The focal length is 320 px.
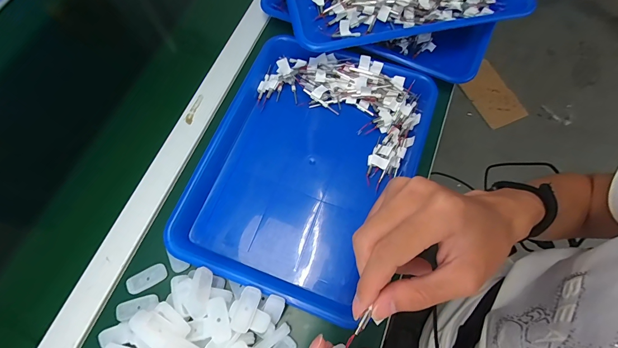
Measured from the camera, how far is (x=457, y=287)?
20.4 centimetres

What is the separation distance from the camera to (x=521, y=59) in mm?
1045

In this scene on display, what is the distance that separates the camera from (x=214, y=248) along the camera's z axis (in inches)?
14.29

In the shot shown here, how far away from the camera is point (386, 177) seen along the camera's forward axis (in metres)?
0.394

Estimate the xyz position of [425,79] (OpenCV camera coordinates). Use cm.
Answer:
(15.4, -12.5, 42.1)

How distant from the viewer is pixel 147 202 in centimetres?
39.5

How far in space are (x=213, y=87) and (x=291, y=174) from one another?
17.5 cm

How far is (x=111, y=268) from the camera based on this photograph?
0.360 metres

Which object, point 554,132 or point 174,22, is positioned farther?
point 554,132

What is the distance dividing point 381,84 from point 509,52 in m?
0.881

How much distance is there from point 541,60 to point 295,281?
1.146 m

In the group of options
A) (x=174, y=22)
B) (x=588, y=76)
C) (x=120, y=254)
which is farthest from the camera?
(x=588, y=76)

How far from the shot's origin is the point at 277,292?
12.87 inches

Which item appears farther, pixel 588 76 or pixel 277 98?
pixel 588 76

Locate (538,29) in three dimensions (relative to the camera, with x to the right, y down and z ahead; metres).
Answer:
(0.729, -0.459, 1.012)

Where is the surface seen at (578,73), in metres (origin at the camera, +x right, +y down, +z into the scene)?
(0.878, -0.328, 1.038)

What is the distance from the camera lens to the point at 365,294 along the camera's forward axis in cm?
20.5

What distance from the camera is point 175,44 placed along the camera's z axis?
93.7 cm

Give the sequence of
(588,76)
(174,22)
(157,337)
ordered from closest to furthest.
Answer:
(157,337) < (174,22) < (588,76)

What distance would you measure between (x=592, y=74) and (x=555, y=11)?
237 mm

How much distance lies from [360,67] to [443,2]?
143 mm

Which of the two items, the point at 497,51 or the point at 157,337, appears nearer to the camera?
the point at 157,337

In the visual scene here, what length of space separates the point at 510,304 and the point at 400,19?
385mm
